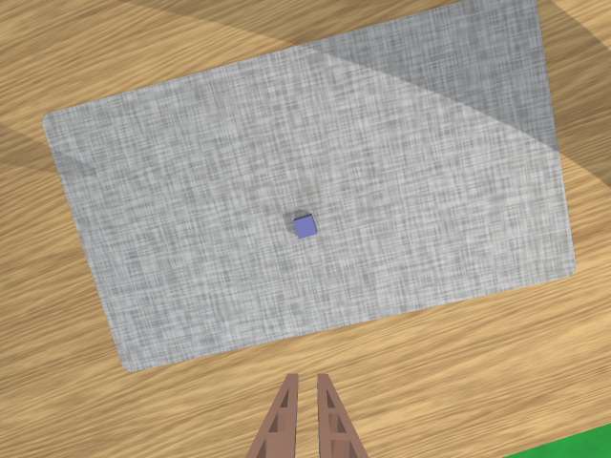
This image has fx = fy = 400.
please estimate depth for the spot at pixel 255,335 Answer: around 47.7cm
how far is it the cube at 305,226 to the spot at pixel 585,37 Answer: around 34.8cm
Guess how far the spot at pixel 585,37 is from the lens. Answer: around 41.5cm
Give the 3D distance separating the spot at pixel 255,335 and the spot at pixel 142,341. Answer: around 13.6cm
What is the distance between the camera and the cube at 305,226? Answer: around 43.3cm
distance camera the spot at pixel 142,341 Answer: around 48.3cm
